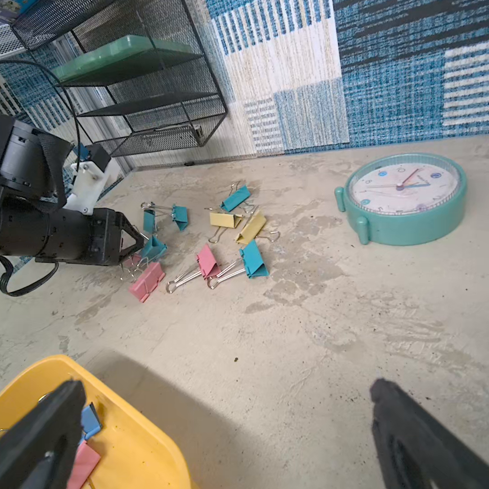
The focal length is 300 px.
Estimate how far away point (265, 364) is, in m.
0.293
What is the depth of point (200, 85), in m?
0.648
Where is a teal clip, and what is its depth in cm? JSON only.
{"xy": [254, 265], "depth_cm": 38.1}
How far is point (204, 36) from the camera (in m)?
0.587
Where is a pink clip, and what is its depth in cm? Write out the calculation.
Position in the image: (152, 276)
Opposite edges: (135, 296), (160, 266)
Size in the image = √((160 - 135)² + (296 - 266)²) = 39 px
Real size ≈ 5.3 cm
Distance from the camera = focal length × real size / size in the image = 300 × 5.3 / 39 = 40.8 cm
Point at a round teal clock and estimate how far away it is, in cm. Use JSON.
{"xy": [401, 199], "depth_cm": 34.6}
